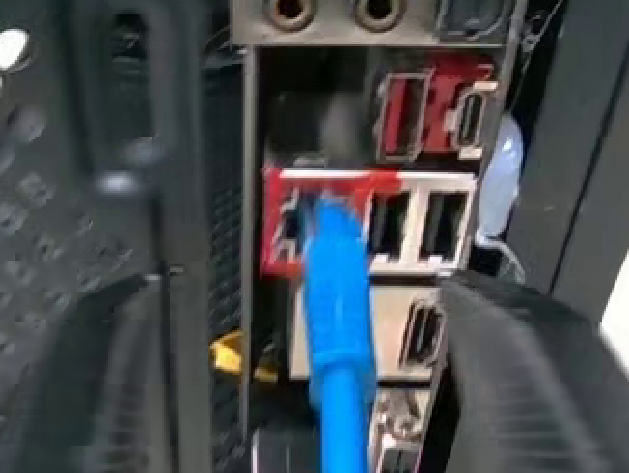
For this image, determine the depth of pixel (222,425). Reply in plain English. The z-distance from the camera to pixel (222,425) is 5.9 in.
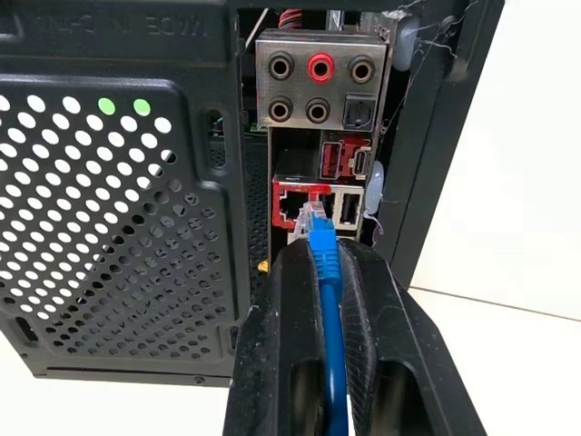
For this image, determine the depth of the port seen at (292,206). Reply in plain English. The z-distance from the camera to the port seen at (292,206) is 5.4 in.
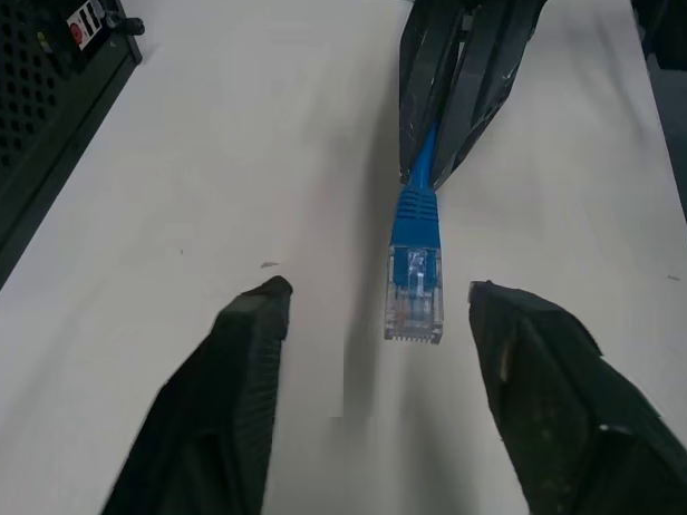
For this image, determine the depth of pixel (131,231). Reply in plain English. The z-distance from the camera to pixel (131,231) is 7.6 in.
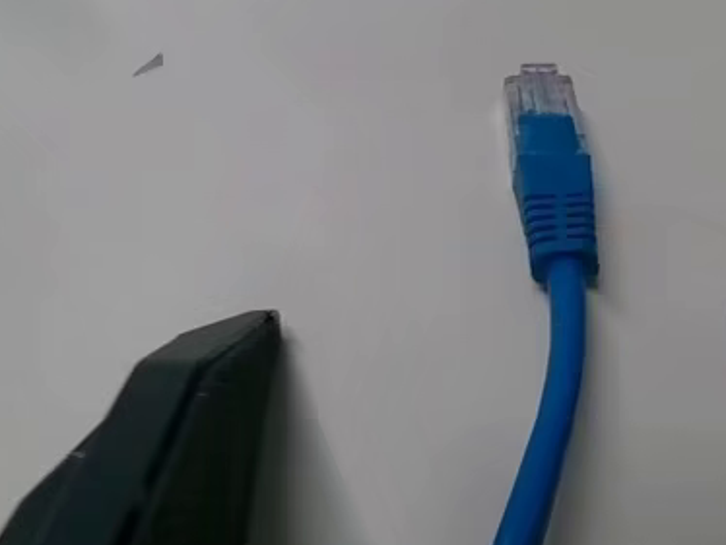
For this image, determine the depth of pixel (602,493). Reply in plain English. The z-distance from the camera to pixel (602,493) is 3.6 in.
